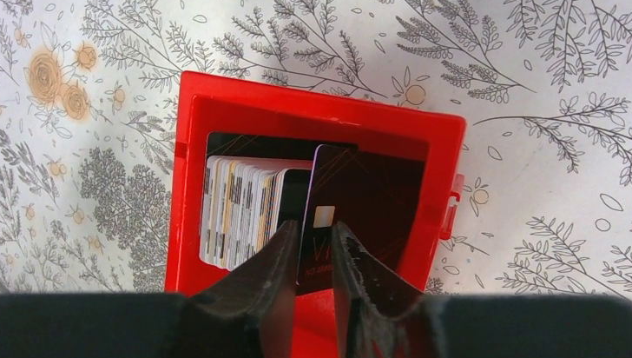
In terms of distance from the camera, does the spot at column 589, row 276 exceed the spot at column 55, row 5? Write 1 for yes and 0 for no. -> 0
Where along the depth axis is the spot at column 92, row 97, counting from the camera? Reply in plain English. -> It's 29.6 centimetres away.
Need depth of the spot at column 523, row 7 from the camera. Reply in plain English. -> I'd estimate 17.6 centimetres.
